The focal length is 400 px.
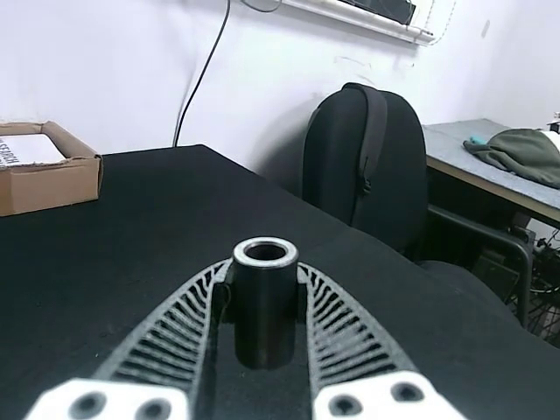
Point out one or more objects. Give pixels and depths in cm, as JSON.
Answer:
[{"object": "black office chair", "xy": [375, 166], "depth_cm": 98.7}]

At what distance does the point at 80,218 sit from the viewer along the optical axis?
0.412 m

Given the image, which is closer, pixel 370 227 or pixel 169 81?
pixel 169 81

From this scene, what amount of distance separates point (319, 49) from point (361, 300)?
0.780 metres

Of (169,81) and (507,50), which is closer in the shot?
(169,81)

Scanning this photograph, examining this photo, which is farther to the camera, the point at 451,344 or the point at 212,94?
the point at 212,94

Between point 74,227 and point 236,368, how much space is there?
0.226 metres

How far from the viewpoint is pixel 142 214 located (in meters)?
0.442

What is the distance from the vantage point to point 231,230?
0.453 meters

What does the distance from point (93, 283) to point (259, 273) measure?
262 mm

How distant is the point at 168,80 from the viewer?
25.44 inches

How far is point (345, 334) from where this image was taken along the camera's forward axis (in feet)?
0.313

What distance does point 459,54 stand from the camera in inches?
77.90

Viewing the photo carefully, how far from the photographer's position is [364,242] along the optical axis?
0.493 meters

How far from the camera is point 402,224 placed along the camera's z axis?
45.72 inches

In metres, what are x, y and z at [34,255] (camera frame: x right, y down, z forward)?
(-0.207, 0.043, 0.344)

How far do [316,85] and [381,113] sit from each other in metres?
0.185

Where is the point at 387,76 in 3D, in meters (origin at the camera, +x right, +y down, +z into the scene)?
(0.396, -0.454, 1.415)
